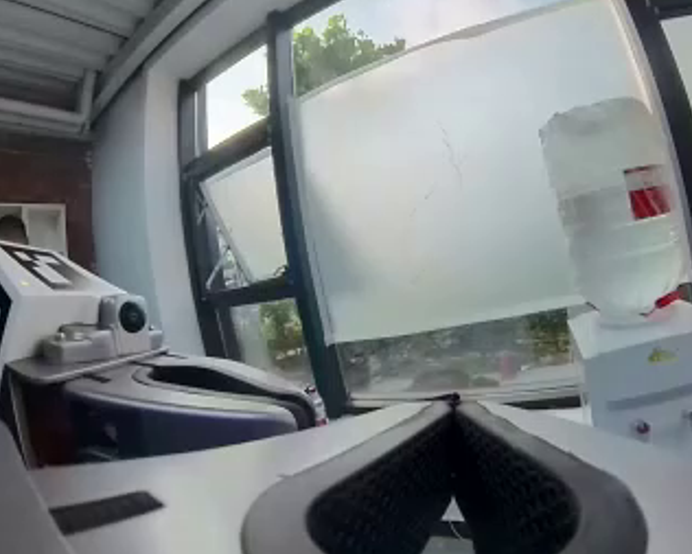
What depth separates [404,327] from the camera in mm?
1463

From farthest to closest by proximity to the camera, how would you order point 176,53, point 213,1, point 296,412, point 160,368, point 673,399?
point 176,53 → point 213,1 → point 673,399 → point 160,368 → point 296,412

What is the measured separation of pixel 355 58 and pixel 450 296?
1222mm

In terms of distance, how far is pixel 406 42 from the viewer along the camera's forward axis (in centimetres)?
128.9

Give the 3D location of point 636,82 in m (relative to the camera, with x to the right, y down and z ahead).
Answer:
(1.023, -0.731, 0.780)

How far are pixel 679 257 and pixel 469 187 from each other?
87.0cm

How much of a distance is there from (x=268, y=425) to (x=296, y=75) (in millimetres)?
1906

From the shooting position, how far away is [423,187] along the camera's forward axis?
4.356 feet

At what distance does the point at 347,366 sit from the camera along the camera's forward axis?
1.705 meters

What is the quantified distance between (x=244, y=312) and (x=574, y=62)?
7.036 ft

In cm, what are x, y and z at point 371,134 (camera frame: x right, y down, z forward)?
(9.1, -64.3, 143.8)

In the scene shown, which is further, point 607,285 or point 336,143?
point 336,143

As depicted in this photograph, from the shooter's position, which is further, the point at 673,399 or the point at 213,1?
the point at 213,1

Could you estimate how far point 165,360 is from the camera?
19.5 centimetres

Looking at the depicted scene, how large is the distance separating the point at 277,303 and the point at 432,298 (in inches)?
35.88

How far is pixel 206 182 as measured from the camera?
213.4 centimetres

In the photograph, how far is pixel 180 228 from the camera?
7.034ft

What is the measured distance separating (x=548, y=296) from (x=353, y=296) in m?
0.874

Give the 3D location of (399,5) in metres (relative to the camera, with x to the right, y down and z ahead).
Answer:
(0.172, -1.284, 1.283)

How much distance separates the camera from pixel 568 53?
910mm

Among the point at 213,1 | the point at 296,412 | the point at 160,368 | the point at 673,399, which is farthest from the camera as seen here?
the point at 213,1

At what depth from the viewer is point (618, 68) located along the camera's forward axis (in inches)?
31.85

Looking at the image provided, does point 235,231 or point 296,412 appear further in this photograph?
point 235,231
